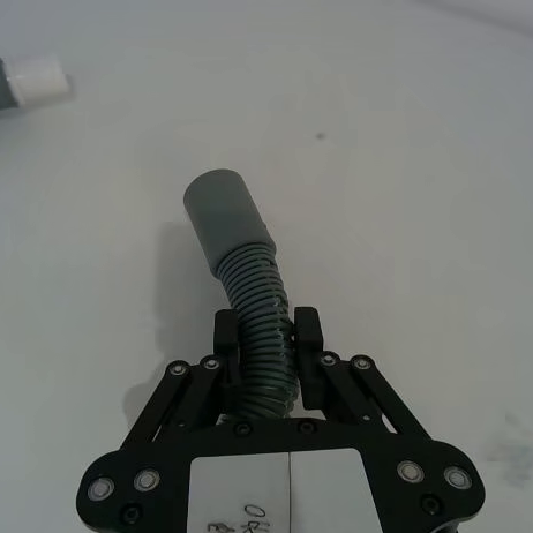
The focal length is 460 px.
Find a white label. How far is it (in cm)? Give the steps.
Position in the image: (287, 508)
Edges: (189, 501), (374, 501)
Size in the image = 374 - 189 = 185 px
Real size ≈ 4.0 cm
Distance = focal length × real size / size in the image = 460 × 4.0 / 185 = 9.9 cm
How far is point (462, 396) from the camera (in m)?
0.166
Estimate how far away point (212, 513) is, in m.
0.095
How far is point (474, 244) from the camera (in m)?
0.191
